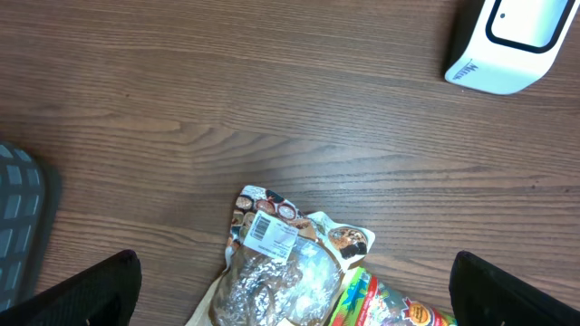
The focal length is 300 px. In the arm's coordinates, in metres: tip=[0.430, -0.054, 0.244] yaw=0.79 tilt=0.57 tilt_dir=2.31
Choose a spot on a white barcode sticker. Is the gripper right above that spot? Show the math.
White barcode sticker: at (270, 238)
Going straight down, the gripper lands at: (284, 218)
Error right in the image ≈ -0.014 m
Error up in the image ≈ -0.020 m
Image right, in the arm's axes = (cos(yaw), sin(yaw)) = (cos(0.79), sin(0.79)) = (0.704, 0.710)
Image up, in the arm's axes = (-sin(yaw), cos(yaw)) = (-0.710, 0.704)
Move = error right * image right + error up * image up = -0.014 * (0.704, 0.710) + (-0.020) * (-0.710, 0.704) = (0.004, -0.024) m
Target = tip + move = (0.430, -0.054) + (0.004, -0.024) = (0.434, -0.078) m
Distance to move = sqrt(0.004^2 + (-0.024)^2) = 0.024 m
Lined up (within 0.02 m)? 0.024 >= 0.02, so no
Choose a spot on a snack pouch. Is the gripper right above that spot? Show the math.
Snack pouch: at (294, 253)
Going straight down, the gripper lands at: (284, 218)
Error right in the image ≈ 0.012 m
Error up in the image ≈ -0.035 m
Image right, in the arm's axes = (cos(yaw), sin(yaw)) = (cos(0.79), sin(0.79)) = (0.704, 0.710)
Image up, in the arm's axes = (-sin(yaw), cos(yaw)) = (-0.710, 0.704)
Move = error right * image right + error up * image up = 0.012 * (0.704, 0.710) + (-0.035) * (-0.710, 0.704) = (0.033, -0.016) m
Target = tip + move = (0.430, -0.054) + (0.033, -0.016) = (0.463, -0.070) m
Distance to move = sqrt(0.033^2 + (-0.016)^2) = 0.037 m
Lined up (within 0.02 m)? 0.037 >= 0.02, so no
